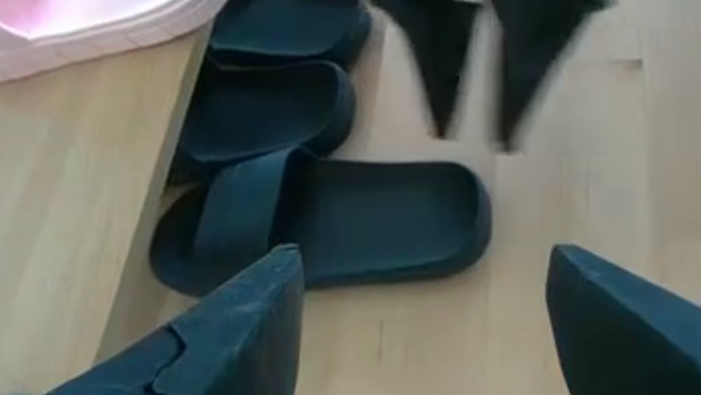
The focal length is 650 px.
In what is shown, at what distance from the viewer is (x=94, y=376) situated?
66 millimetres

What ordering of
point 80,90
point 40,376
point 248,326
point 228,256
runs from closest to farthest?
1. point 248,326
2. point 40,376
3. point 80,90
4. point 228,256

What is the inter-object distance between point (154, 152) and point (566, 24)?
0.215m

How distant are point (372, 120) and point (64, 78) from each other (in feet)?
0.699

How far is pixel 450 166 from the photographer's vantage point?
43.8cm

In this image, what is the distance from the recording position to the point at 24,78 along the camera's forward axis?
40.9 cm

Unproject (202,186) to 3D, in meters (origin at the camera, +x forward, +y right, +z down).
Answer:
(0.494, -0.113, -0.009)

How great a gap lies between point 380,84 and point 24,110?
24.8 cm

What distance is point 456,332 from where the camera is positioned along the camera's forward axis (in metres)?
0.398

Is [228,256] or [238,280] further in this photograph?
[228,256]

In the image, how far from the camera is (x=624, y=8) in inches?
17.95

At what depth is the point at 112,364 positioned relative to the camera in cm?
6.8

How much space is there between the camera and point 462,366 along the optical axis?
0.388 meters

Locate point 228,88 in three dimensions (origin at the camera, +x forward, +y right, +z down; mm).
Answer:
(523, -99, -89)

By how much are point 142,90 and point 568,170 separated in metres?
0.268

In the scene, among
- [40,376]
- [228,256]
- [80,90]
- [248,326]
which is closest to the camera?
[248,326]

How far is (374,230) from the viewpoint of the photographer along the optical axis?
1.432ft

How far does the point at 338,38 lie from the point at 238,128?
4.18 inches

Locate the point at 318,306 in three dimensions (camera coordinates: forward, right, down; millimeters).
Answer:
(434, -21, 72)

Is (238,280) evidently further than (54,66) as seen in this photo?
No

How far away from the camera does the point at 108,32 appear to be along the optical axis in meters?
0.366

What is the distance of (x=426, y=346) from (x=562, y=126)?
6.76 inches

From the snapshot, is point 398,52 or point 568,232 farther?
point 398,52
